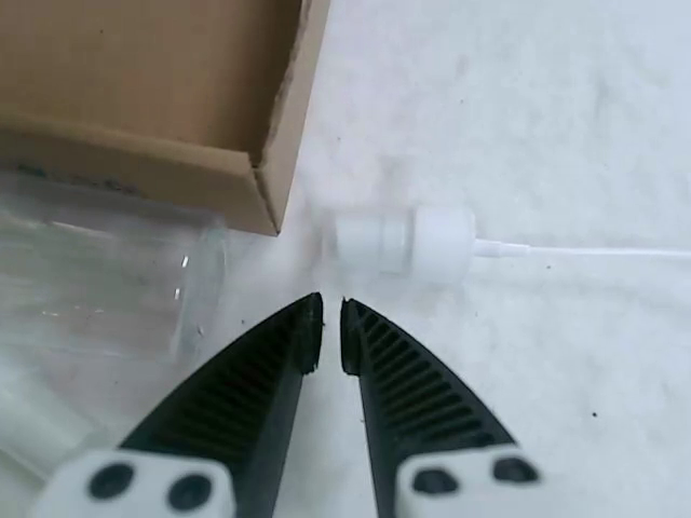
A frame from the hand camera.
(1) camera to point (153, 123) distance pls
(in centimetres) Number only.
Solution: 16.3
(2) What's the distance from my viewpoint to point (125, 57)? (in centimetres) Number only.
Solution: 16.8
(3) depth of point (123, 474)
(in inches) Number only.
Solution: 2.9
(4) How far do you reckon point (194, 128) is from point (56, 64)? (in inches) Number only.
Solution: 2.1
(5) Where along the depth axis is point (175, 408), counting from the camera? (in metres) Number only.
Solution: 0.093
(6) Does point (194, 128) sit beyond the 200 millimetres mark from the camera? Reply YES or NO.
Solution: NO.
